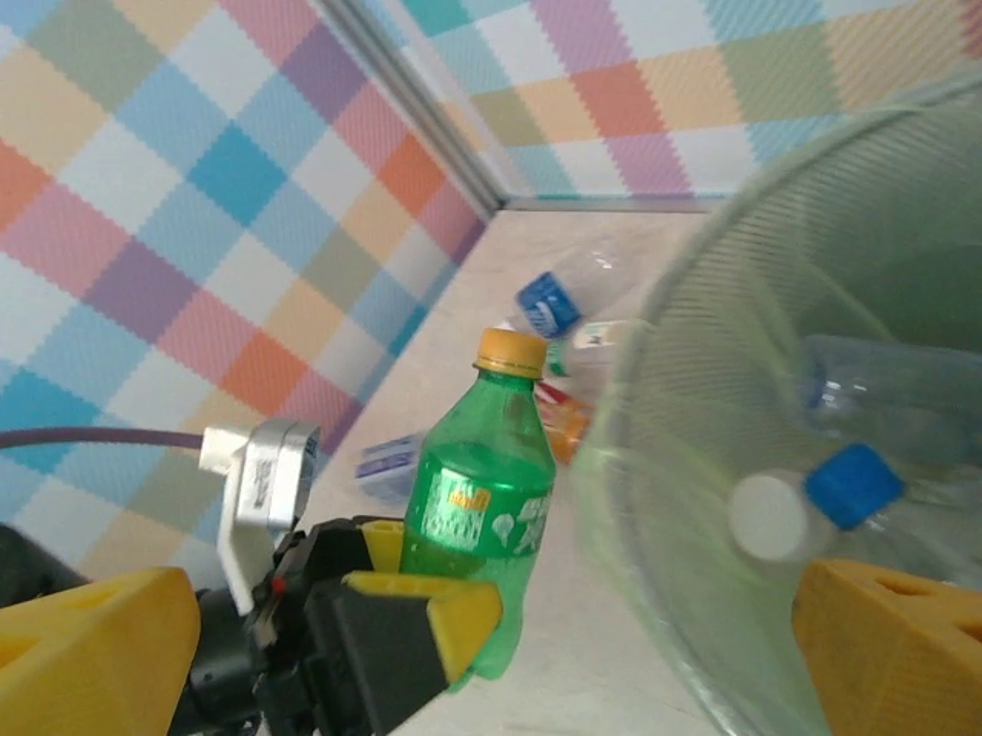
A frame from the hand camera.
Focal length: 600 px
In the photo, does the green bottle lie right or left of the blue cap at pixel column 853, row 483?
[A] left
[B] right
[A]
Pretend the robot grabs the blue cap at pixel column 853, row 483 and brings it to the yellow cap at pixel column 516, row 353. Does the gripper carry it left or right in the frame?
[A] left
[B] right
[A]
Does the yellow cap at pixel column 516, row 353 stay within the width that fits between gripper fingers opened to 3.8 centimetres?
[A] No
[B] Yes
[B]
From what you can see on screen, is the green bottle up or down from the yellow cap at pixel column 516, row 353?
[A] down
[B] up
[A]
